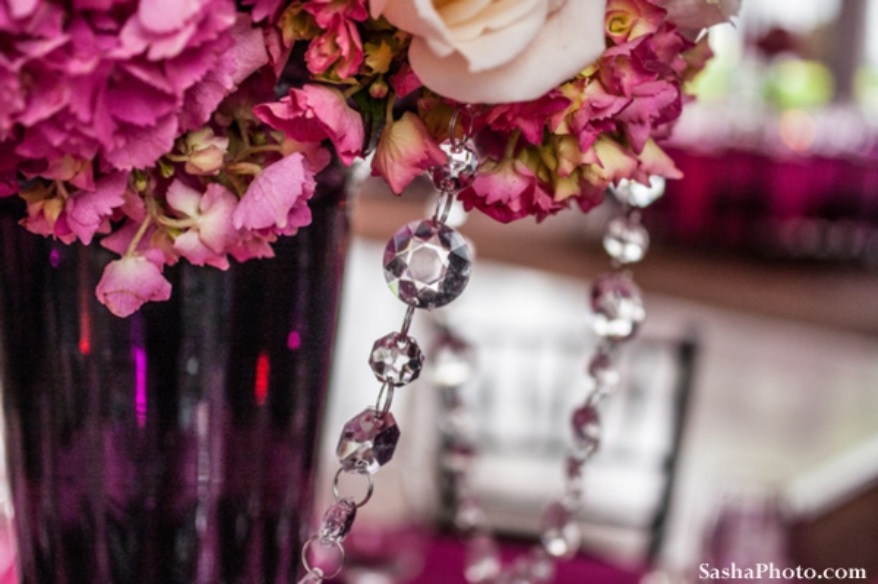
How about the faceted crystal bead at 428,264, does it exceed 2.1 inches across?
no
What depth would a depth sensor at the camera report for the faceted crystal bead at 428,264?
17.6 inches
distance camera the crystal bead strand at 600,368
24.9 inches
